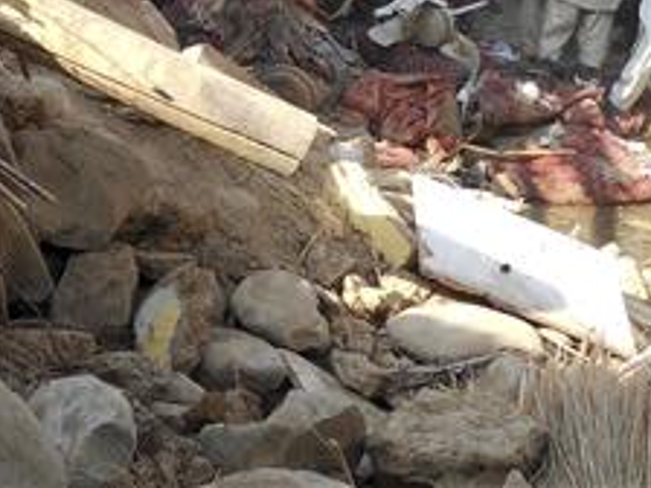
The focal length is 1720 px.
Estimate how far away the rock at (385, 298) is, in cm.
515.6
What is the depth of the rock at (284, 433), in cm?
382.2
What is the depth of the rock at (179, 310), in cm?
445.7
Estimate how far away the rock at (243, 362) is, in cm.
437.1
